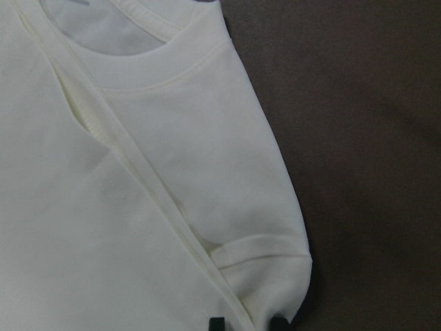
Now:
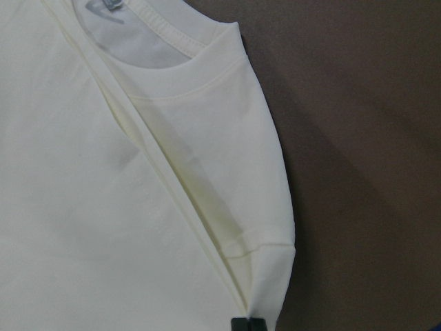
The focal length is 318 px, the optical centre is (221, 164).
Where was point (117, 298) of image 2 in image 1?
out of view
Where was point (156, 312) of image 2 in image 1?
out of view
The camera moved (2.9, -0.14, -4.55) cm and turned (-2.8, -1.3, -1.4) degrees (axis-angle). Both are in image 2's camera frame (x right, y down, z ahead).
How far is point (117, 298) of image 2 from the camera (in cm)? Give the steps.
In image 1: out of view, so can't triangulate
Estimated depth: about 23.2 cm
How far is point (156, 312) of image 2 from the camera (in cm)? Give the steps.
In image 1: out of view, so can't triangulate
Estimated depth: about 21.9 cm
